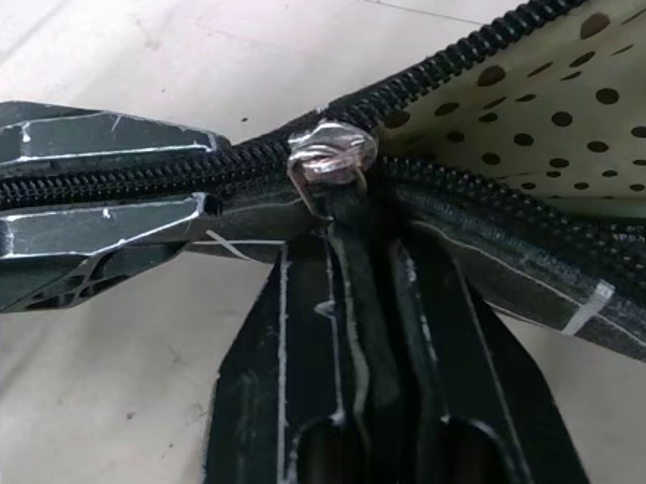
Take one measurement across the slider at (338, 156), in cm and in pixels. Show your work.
Real size ≈ 1.2 cm
Edges: (294, 184), (371, 136)
Apparent size = √((371 − 294)² + (184 − 136)²) = 91 px
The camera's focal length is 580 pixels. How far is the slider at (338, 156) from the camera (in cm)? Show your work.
Distance = focal length × real size / apparent size = 580 × 1.2 / 91 = 7.6 cm
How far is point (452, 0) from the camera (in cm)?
24.3
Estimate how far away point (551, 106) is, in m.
0.09
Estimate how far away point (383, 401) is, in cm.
5.9
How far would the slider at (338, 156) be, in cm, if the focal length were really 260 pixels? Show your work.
Distance = focal length × real size / apparent size = 260 × 1.2 / 91 = 3.4 cm
